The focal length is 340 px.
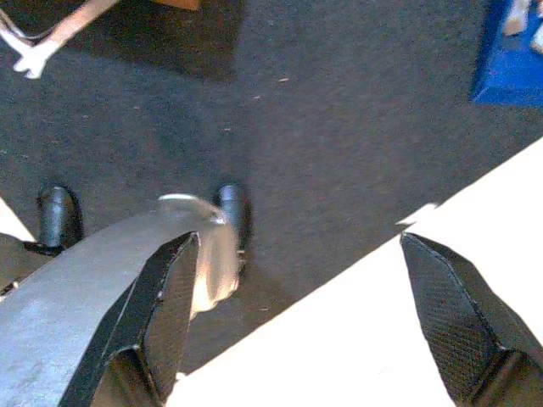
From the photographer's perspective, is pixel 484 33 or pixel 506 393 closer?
pixel 506 393

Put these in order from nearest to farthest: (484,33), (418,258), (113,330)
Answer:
(113,330) → (418,258) → (484,33)

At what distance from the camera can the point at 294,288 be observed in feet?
2.257

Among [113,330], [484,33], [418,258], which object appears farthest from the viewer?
[484,33]

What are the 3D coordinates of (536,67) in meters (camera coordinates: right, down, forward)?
(0.473, -0.234, 0.599)

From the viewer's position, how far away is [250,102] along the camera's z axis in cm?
61.7

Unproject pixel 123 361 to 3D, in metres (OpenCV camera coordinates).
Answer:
(-0.028, 0.031, 0.065)

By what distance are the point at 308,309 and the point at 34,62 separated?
0.685 meters

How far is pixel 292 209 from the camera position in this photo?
0.655 meters

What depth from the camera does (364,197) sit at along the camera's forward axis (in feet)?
2.145

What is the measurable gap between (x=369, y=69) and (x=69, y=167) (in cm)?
57.7

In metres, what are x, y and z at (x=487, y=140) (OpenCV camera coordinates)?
(0.410, -0.111, 0.637)

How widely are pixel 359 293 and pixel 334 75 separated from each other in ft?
1.394

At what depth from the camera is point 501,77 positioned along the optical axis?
602 millimetres

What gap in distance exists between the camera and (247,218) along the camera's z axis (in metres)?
0.656

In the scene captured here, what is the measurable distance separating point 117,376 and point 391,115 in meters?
0.648

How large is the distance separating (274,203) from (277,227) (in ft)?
0.156

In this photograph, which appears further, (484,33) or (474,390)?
(484,33)

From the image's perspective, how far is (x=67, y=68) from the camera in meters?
0.601

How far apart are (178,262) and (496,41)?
69.9 cm

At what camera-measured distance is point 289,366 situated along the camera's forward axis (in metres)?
0.717

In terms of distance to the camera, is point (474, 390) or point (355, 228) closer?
point (474, 390)

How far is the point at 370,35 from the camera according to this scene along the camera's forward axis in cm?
60.5
